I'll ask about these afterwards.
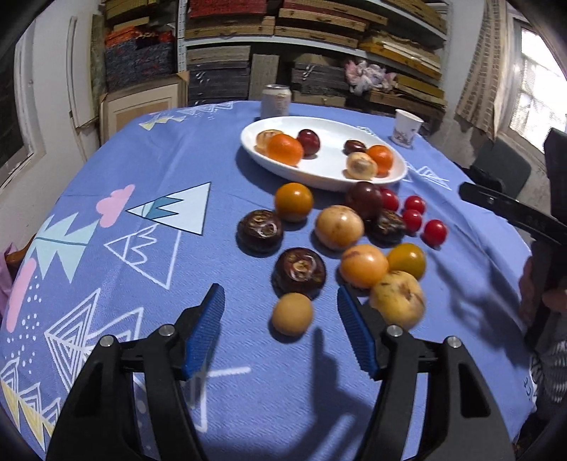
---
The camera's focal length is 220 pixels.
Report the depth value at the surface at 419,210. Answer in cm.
23.1 cm
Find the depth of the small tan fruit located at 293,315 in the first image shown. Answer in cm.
12.8 cm
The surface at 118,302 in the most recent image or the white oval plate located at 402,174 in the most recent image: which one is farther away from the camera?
the white oval plate located at 402,174 in the most recent image
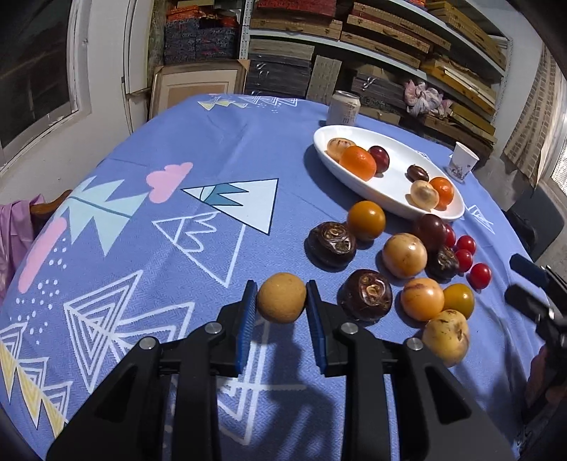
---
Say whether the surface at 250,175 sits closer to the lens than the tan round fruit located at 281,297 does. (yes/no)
no
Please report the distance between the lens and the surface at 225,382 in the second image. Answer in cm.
10.7 cm
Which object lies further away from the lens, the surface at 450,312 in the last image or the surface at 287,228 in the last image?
the surface at 287,228 in the last image
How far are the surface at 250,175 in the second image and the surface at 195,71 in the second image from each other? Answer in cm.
129.7 cm
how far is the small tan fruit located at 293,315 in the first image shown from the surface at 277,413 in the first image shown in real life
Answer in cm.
6.7 cm
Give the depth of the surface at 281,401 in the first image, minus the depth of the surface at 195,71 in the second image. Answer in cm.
-89.7 cm
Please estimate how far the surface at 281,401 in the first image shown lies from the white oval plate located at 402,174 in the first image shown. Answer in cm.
28.5 cm
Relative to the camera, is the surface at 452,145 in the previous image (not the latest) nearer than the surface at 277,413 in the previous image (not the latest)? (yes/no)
no
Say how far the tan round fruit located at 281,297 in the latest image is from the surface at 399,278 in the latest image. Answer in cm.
12.8 cm
